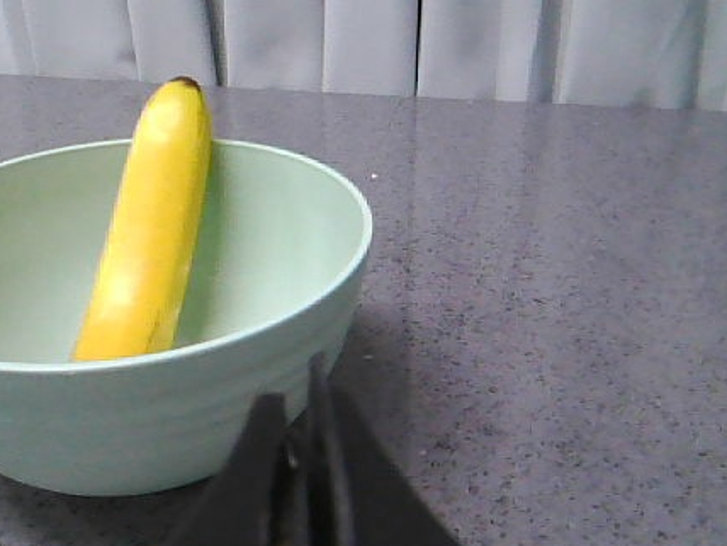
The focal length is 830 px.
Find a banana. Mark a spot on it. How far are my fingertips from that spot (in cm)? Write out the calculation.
Where the fingertips would meet: at (309, 455), depth ~ 11.7 cm
Banana: at (145, 266), depth ~ 36.2 cm
Forward = object depth - fingertip depth = 36.2 - 11.7 = 24.5 cm
Right of the fingertips ~ -6.5 cm
Down from the fingertips ~ -1.4 cm
Straight-line distance = sqrt(forward**2 + right**2 + down**2) = sqrt(24.5**2 + (-6.5)**2 + (-1.4)**2) = 25.4 cm
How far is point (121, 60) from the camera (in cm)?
87.1
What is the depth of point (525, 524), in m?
0.32
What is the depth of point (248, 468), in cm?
9.1
